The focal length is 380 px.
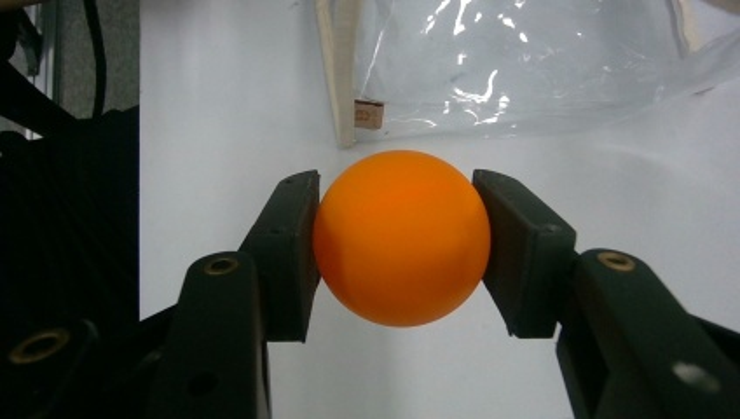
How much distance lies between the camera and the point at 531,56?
0.883 ft

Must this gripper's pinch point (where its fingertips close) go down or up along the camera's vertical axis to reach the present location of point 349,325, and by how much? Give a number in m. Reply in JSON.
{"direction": "down", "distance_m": 0.074}

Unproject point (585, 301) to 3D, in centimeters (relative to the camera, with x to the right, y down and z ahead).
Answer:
(3.9, 1.7, 6.9)

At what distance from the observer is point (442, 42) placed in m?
0.279

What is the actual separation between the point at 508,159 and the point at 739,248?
0.495ft

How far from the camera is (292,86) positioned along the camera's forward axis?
0.948 ft

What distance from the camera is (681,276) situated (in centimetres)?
24.0

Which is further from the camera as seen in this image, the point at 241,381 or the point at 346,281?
the point at 346,281

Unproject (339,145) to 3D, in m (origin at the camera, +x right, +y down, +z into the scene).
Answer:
(-0.022, -0.046, 0.275)

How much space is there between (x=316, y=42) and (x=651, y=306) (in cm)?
28.5

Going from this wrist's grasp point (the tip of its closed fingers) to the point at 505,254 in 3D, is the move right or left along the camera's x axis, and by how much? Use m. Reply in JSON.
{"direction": "right", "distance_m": 0.023}

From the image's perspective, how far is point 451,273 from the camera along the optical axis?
86 millimetres

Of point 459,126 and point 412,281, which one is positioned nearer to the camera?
point 412,281

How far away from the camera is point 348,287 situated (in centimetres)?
9.0

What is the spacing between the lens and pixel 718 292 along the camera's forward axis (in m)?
0.237

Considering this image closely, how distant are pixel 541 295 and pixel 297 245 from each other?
53mm

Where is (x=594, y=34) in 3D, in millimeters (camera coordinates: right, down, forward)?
(158, -123, 265)

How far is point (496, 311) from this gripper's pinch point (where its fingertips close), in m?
0.170

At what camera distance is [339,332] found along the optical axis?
26.2 cm

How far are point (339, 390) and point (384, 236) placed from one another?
20.9 cm

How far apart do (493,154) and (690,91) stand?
0.135 m

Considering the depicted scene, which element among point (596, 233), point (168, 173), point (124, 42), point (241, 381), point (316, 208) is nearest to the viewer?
point (241, 381)

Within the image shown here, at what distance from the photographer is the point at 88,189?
394 millimetres

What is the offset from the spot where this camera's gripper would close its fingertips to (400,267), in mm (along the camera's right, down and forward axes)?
(-2, 7, -27)

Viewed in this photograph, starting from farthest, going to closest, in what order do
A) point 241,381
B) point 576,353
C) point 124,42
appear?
point 124,42
point 576,353
point 241,381

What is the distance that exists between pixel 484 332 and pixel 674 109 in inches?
7.75
